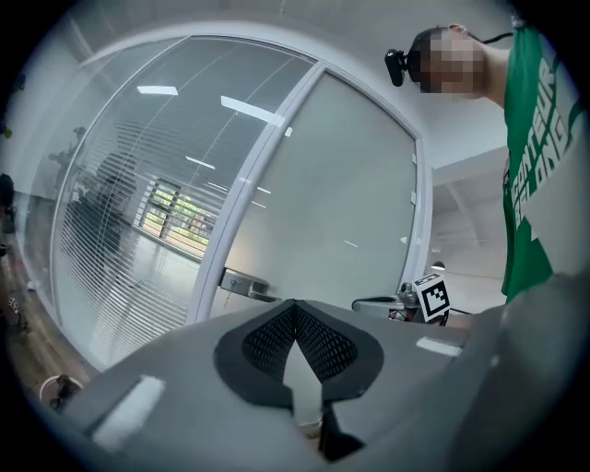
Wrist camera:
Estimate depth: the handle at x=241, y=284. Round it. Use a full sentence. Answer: From where the picture was taken, the handle at x=241, y=284 is about 18 inches away.
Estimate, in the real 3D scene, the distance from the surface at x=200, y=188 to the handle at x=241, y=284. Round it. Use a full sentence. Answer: The surface at x=200, y=188 and the handle at x=241, y=284 are 14 inches apart.
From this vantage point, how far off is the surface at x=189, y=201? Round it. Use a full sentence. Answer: The depth of the surface at x=189, y=201 is 16 inches.
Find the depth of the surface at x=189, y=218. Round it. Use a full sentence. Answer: The distance from the camera to the surface at x=189, y=218 comes out to 16 inches.
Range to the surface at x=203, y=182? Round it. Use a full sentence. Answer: The surface at x=203, y=182 has a depth from the camera of 16 inches.
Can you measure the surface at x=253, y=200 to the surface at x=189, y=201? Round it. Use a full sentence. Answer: The Euclidean distance from the surface at x=253, y=200 to the surface at x=189, y=201 measures 9 inches.
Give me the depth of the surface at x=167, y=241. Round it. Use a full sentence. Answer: Measured from the camera, the surface at x=167, y=241 is 15 inches away.
